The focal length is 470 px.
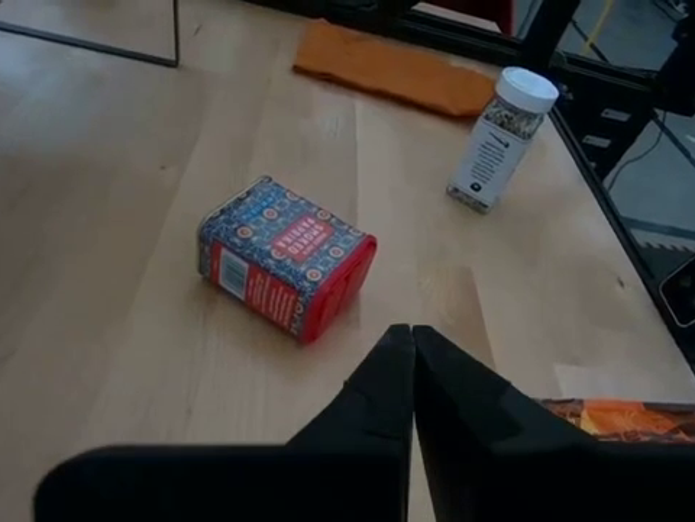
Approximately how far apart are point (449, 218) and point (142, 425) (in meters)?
0.263

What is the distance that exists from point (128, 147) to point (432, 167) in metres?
0.249

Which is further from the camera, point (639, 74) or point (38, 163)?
point (639, 74)

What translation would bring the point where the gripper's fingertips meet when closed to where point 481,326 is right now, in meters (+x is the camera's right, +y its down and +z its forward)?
(0.074, 0.024, 0.198)

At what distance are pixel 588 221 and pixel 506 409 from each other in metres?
0.416

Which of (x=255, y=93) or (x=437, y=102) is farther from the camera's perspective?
(x=437, y=102)

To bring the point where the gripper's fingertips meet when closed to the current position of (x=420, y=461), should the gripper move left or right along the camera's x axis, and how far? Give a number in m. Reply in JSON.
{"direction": "right", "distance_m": 0.022}

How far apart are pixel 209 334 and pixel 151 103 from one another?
23.2 cm

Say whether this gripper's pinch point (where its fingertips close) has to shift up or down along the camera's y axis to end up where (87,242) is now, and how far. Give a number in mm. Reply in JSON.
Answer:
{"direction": "up", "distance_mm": 31}

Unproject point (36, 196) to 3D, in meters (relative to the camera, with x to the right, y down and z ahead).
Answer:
(-0.193, -0.040, 0.300)

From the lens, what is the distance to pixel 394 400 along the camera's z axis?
0.224ft

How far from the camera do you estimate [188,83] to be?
42.7 centimetres

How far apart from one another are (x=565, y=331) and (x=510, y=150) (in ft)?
0.461

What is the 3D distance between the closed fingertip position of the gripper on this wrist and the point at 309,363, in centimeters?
16.0

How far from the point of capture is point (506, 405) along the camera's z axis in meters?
0.066

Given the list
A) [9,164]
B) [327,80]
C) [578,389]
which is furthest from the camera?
[327,80]

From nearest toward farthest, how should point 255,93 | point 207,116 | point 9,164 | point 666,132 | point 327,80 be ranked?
point 9,164 < point 207,116 < point 255,93 < point 327,80 < point 666,132

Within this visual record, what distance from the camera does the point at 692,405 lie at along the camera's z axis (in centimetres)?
28.2

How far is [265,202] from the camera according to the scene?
27.5 cm

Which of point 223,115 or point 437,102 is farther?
point 437,102

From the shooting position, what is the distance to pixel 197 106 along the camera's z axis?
40.5 cm

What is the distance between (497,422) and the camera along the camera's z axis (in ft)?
0.202

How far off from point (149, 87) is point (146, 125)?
5.8 cm

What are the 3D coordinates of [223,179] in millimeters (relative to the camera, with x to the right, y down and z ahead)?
(-91, -60, 350)

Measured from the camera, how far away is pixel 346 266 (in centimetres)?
25.7

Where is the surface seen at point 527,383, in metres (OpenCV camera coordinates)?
(0.112, 0.076, 0.284)

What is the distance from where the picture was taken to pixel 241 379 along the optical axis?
245 millimetres
